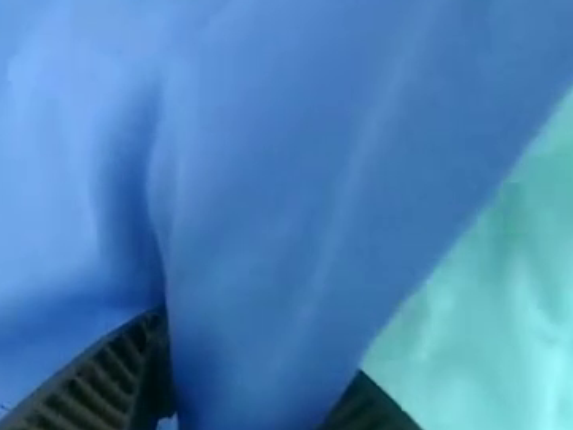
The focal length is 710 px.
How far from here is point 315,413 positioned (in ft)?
0.351

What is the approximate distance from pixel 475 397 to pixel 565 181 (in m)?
0.062

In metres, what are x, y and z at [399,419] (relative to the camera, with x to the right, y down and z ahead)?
(0.016, 0.028, 0.100)

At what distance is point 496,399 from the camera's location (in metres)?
0.196

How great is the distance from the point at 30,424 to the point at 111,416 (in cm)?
1.1

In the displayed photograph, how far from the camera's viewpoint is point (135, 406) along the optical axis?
0.105 meters

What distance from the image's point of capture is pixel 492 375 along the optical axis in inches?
7.65

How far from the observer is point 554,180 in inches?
7.45

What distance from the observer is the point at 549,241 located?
191mm

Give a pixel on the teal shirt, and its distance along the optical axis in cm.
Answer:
[529, 311], 19.4 cm

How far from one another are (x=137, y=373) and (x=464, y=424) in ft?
0.373

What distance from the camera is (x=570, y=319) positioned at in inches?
7.69

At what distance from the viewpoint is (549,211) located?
0.190m

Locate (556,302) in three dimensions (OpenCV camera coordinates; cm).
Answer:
(7.2, 2.3, 19.4)
